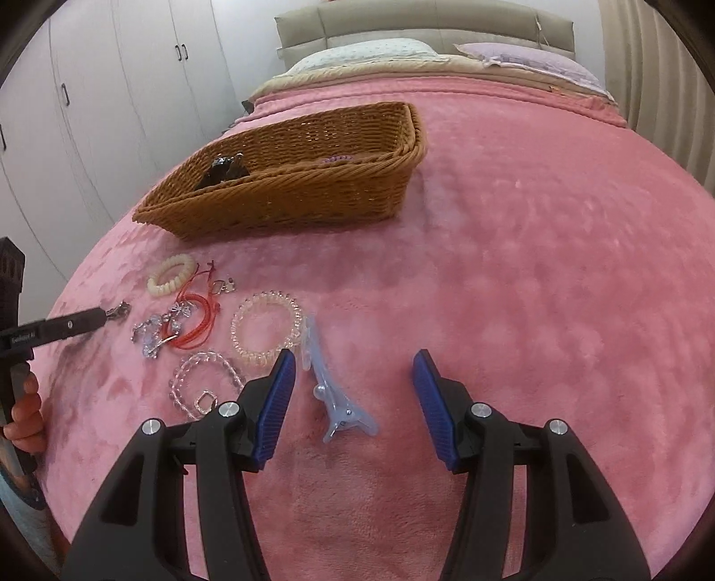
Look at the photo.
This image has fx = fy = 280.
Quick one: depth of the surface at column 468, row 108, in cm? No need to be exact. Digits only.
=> 48
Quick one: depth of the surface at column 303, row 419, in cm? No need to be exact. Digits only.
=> 12
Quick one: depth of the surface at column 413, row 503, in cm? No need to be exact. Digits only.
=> 8
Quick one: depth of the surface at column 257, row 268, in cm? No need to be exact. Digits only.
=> 19
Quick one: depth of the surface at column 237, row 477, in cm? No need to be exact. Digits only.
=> 5
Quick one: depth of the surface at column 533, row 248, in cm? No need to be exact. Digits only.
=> 16
